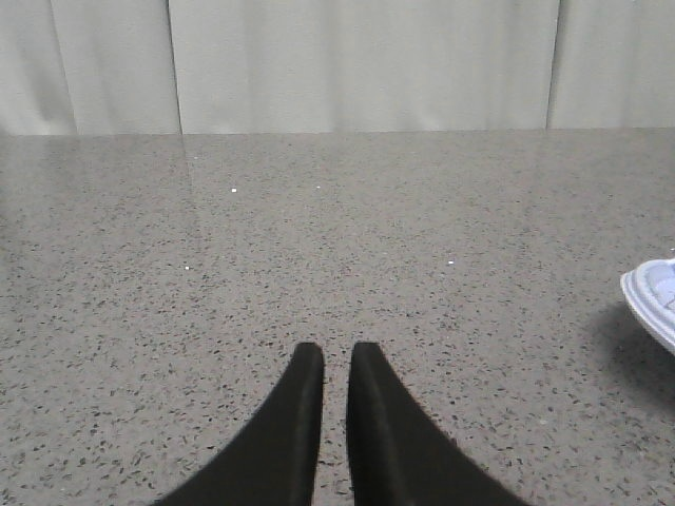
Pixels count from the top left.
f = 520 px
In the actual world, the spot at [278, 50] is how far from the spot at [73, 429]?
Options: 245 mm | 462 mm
462 mm
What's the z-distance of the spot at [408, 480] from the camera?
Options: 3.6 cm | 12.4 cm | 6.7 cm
6.7 cm
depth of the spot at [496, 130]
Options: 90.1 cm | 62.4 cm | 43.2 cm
62.4 cm
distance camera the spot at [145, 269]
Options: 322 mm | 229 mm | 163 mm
322 mm
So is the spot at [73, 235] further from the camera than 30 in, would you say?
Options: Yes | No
No
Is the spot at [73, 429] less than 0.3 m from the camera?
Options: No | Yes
Yes
